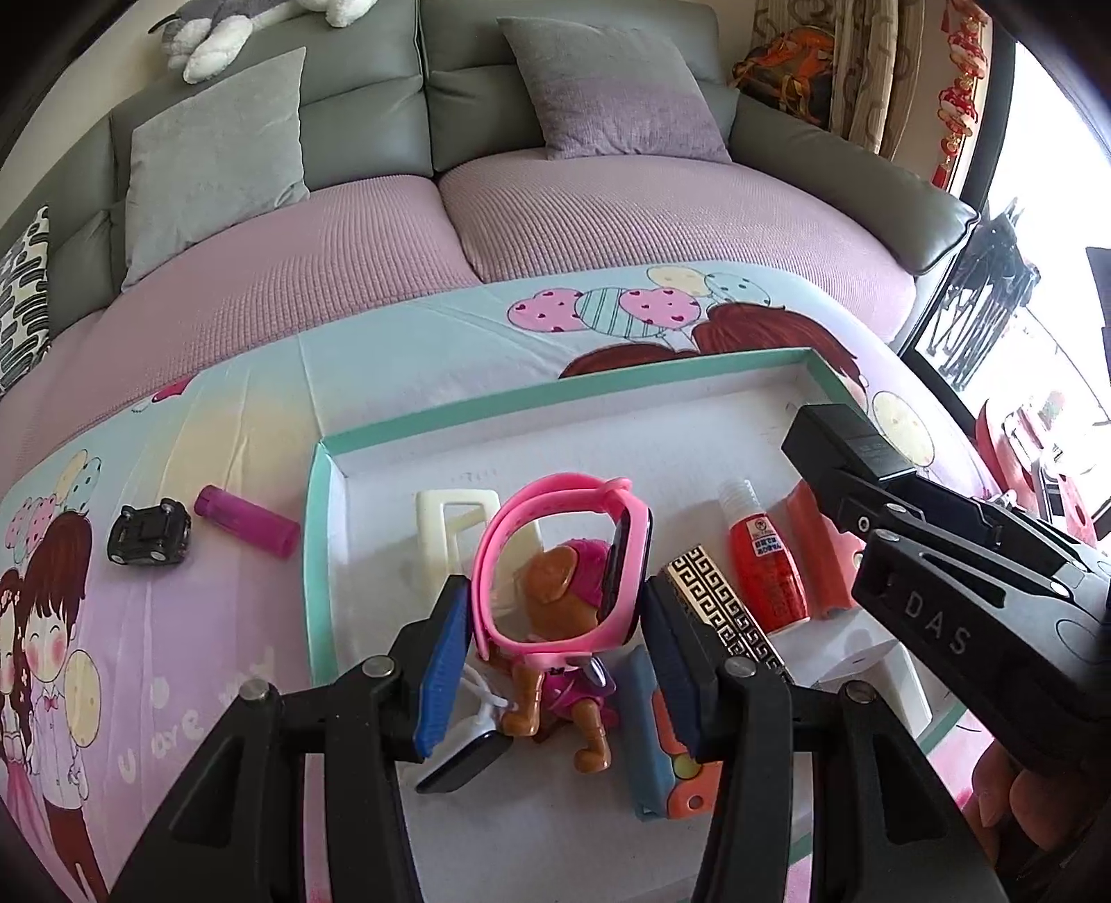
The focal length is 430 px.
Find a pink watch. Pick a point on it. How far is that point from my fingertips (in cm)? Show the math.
Where the fingertips would meet: pixel (552, 589), depth ≈ 13.1 cm
Pink watch: pixel (561, 493), depth ≈ 13.1 cm
Forward = object depth - fingertip depth = 13.1 - 13.1 = 0.0 cm
Right of the fingertips ≈ 0.3 cm
Down from the fingertips ≈ -3.0 cm
Straight-line distance = √(forward² + right² + down²) = √(0.0² + 0.3² + (-3.0)²) = 3.0 cm
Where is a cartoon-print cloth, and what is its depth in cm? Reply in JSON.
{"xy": [206, 609], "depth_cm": 15.9}
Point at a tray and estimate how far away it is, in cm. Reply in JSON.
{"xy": [538, 829], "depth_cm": 12.0}
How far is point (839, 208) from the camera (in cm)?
58.1
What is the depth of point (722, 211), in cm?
45.0
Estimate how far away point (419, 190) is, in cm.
56.7
